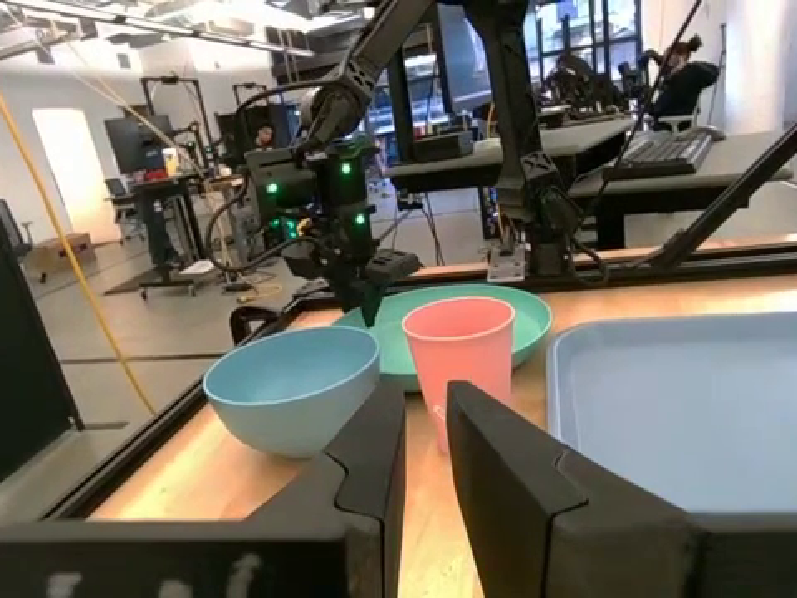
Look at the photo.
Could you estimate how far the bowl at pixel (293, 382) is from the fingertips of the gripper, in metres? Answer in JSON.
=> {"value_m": 0.428}
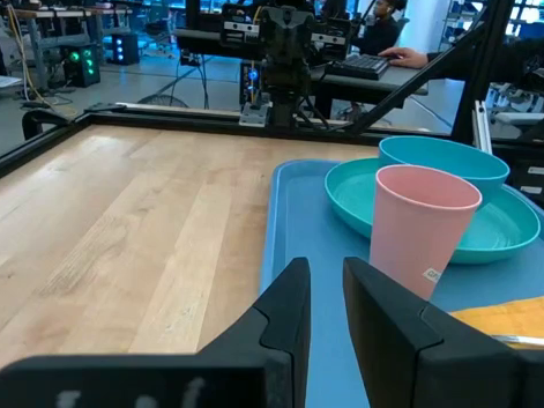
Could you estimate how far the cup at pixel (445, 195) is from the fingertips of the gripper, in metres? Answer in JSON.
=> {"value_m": 0.252}
